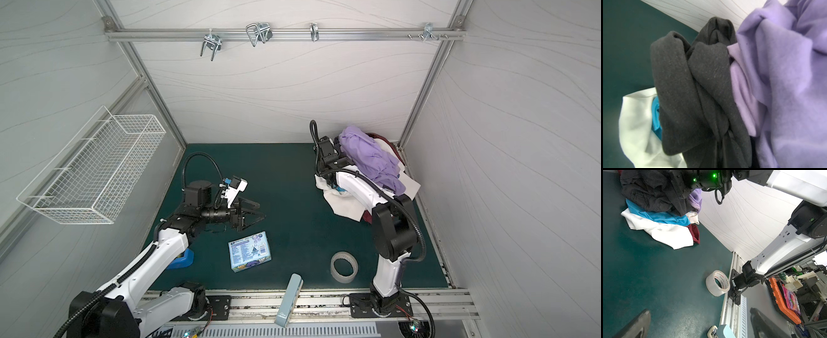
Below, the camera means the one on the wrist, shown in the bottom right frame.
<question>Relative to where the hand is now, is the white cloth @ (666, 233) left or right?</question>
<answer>Pretty sure it's left.</answer>
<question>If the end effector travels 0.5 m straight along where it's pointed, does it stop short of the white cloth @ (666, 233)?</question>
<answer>no</answer>
